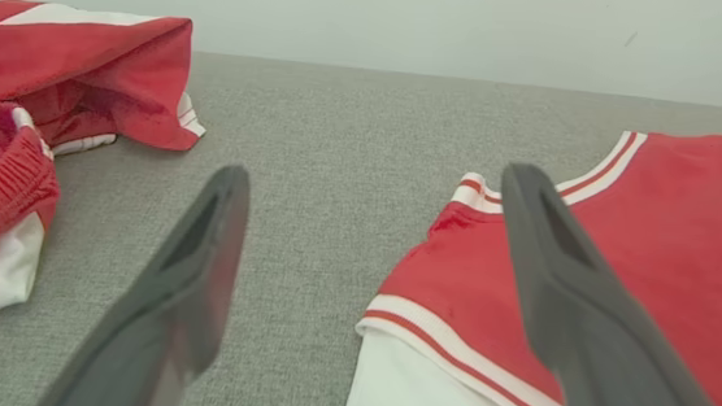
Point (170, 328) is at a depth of eight centimetres.
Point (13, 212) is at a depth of twenty-three centimetres.
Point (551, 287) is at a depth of eight centimetres.
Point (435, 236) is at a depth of twenty-seven centimetres.
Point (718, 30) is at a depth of sixty-one centimetres.
